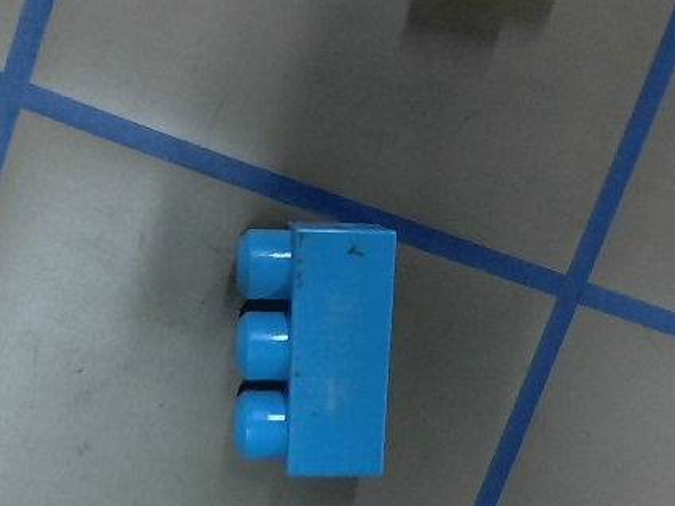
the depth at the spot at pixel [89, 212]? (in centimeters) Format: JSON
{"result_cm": 28.4}
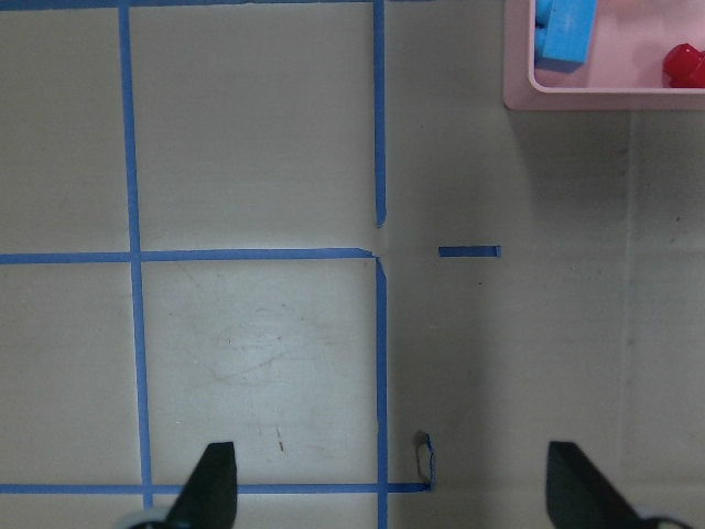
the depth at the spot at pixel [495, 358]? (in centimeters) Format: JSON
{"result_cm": 50.5}
